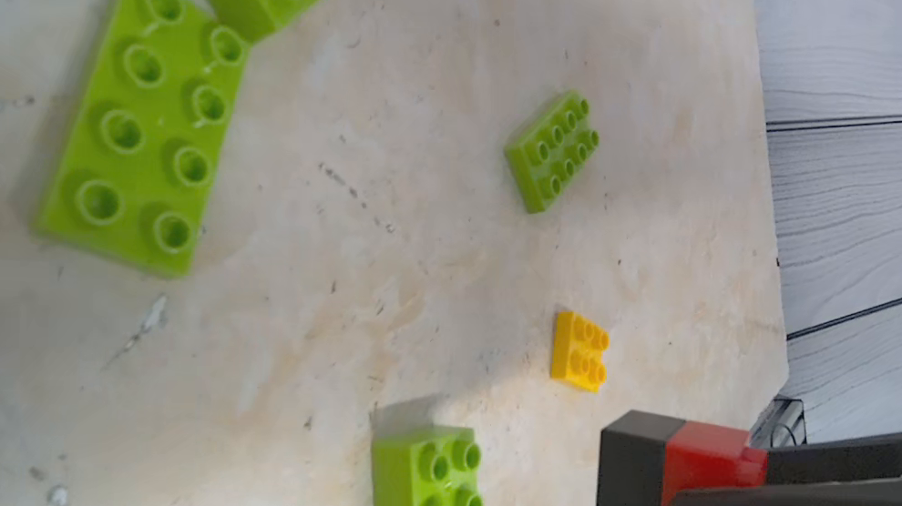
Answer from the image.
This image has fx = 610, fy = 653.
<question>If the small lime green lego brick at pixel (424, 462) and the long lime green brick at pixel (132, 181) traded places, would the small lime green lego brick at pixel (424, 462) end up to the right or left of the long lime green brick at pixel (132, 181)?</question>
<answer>left</answer>
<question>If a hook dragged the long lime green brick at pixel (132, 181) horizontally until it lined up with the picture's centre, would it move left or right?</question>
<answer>right</answer>
